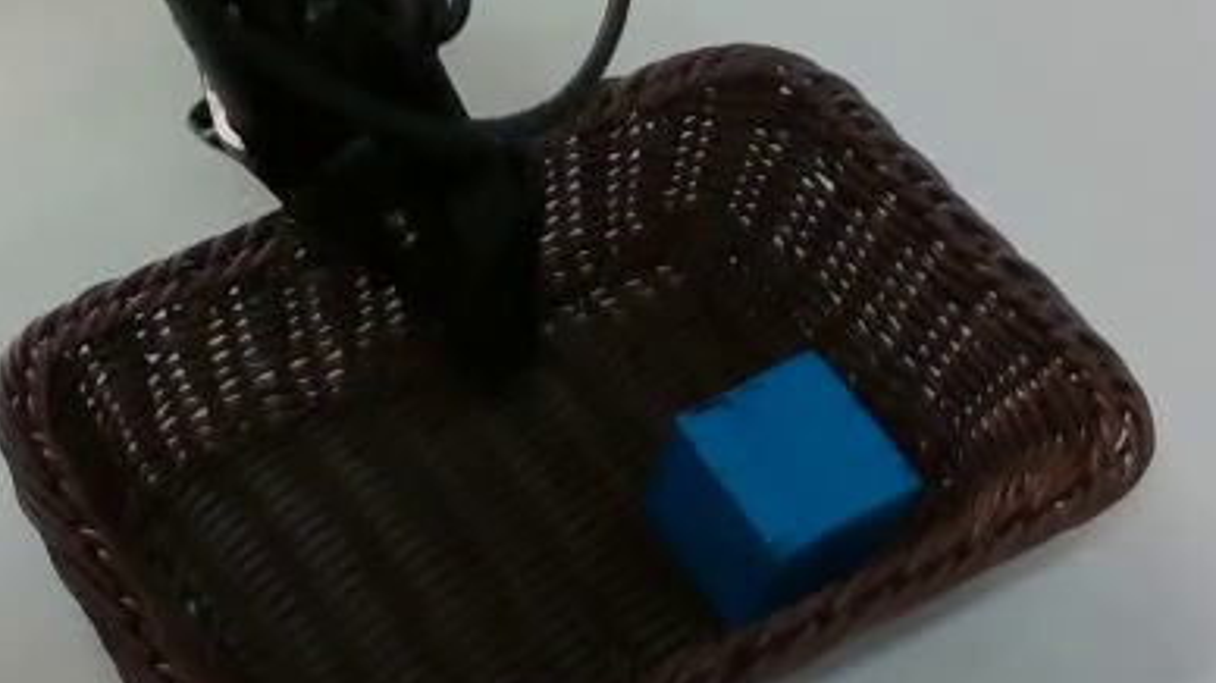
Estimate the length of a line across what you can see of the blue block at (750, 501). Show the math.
Real size ≈ 7.2 cm
Edge pixels: (666, 547), (885, 430)
Apparent size = √((885 - 666)² + (547 - 430)²) = 248 px
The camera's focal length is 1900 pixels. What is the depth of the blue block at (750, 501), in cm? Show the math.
Depth = focal length · real size / apparent size = 1900 · 7.2 / 248 = 55.2 cm
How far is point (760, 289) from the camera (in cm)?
63.3
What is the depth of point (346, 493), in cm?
57.7
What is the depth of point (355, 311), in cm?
58.6
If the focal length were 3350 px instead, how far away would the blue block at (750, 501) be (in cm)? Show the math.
Depth = focal length · real size / apparent size = 3350 · 7.2 / 248 = 97.3 cm
